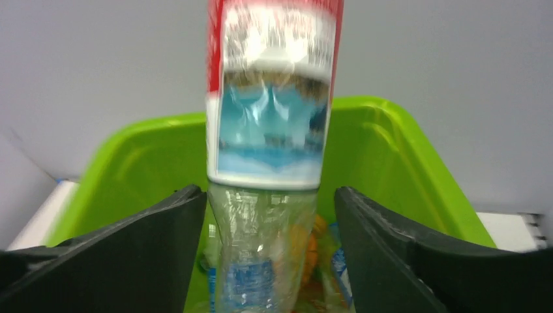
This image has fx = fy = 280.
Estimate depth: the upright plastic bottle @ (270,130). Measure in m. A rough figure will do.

It's about 0.13 m away.

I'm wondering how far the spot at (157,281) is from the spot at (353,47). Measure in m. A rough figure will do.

approx 0.39 m

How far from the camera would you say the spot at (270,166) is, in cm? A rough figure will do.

Roughly 13 cm from the viewpoint.

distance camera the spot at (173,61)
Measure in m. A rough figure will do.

I'd say 0.45 m.

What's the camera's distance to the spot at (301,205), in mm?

It's about 134 mm away.

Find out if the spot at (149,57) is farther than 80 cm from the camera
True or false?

false

